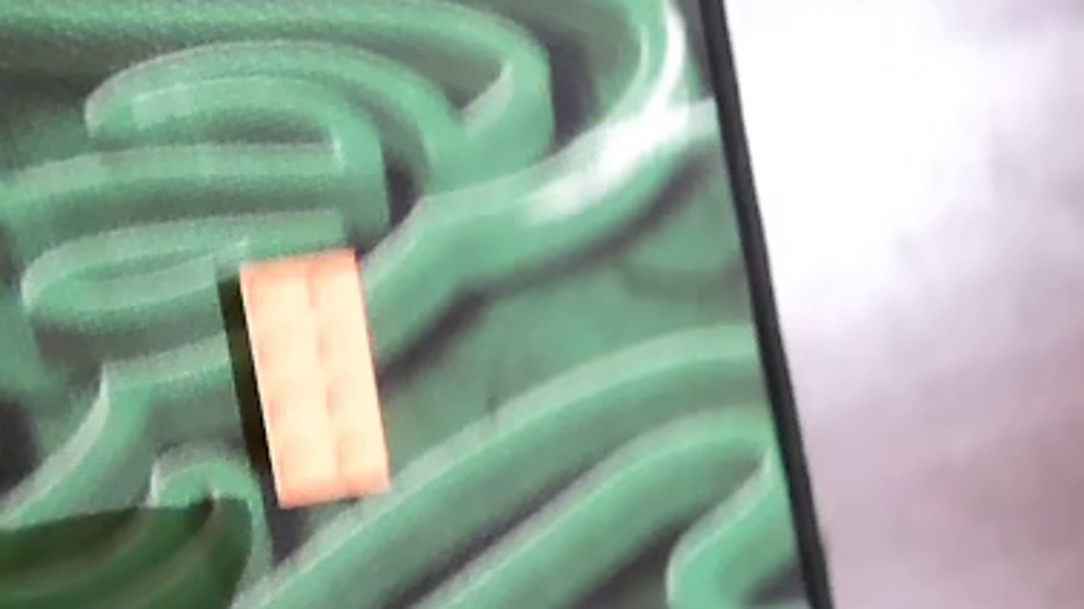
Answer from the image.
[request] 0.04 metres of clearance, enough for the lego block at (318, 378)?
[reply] yes
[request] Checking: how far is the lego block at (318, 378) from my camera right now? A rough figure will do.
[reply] The distance from the camera to the lego block at (318, 378) is 15 centimetres.
